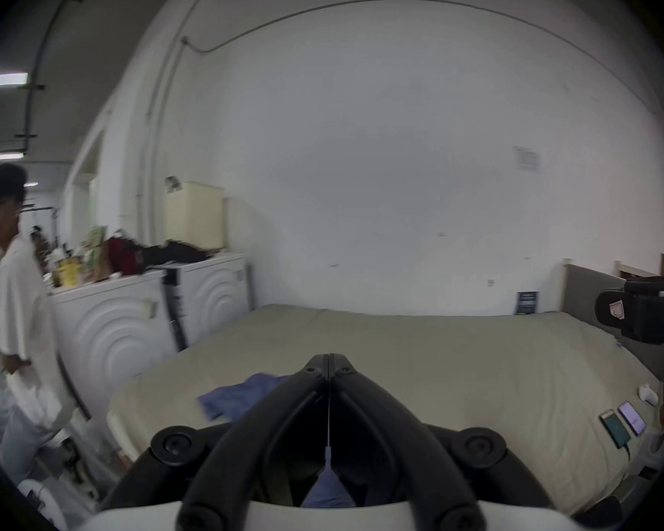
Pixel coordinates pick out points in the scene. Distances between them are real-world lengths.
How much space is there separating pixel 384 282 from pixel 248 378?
946mm

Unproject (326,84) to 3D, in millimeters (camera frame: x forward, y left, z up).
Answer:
(1206, 39, 1305)

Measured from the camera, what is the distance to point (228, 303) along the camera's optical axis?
1.12 m

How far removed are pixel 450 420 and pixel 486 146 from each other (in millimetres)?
1380

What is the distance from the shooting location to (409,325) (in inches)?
39.33

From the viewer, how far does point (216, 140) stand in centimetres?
157.9

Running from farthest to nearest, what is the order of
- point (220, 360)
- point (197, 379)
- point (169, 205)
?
point (169, 205) → point (220, 360) → point (197, 379)

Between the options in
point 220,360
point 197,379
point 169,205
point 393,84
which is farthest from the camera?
point 169,205

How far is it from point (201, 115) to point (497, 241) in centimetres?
278.3

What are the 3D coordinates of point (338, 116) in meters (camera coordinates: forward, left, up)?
(1.224, -0.045, 0.992)

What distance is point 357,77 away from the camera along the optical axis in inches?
44.42

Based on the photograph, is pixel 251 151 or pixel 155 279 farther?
pixel 251 151

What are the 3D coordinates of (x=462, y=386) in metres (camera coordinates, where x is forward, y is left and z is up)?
(0.521, -0.399, -0.372)

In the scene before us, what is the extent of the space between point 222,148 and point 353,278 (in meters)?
1.56

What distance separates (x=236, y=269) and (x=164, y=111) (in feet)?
6.25

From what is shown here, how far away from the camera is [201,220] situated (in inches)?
47.65

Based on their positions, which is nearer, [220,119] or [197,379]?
[197,379]

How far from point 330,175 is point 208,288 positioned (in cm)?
98.4

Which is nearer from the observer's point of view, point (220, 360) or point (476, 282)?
point (220, 360)

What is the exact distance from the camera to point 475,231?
42.01 inches

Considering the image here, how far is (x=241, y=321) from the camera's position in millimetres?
1021

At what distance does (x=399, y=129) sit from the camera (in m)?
1.12

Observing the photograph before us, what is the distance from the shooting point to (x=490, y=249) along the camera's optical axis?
3.444 ft
